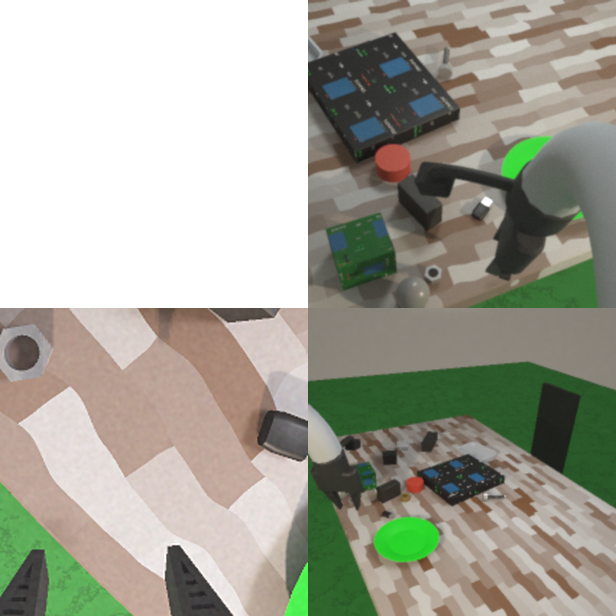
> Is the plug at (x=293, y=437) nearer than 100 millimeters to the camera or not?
no
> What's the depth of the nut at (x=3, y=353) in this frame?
139 millimeters
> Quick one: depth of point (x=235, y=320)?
151 millimeters
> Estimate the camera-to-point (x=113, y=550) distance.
179 millimeters
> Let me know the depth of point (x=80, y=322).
151 millimeters
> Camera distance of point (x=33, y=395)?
155 millimeters
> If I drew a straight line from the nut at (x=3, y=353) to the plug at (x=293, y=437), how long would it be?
119 millimeters
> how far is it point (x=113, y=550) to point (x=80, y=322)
96 millimeters
